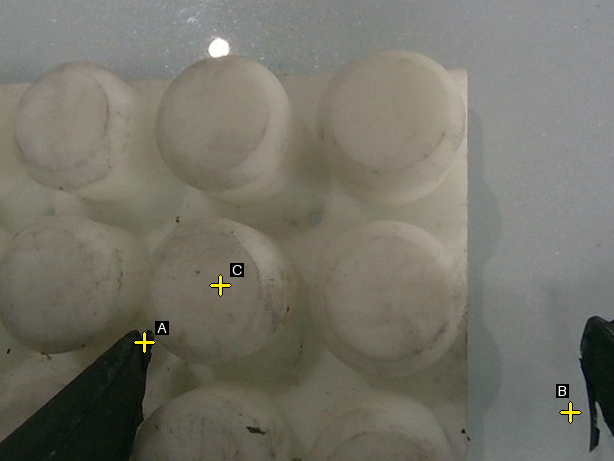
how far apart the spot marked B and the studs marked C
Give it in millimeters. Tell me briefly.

Around 77 mm, point to point.

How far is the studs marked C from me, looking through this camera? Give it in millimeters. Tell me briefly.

Roughly 93 mm from the viewpoint.

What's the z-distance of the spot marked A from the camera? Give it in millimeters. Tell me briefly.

About 102 mm.

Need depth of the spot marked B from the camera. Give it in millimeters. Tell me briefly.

Depth: 111 mm.

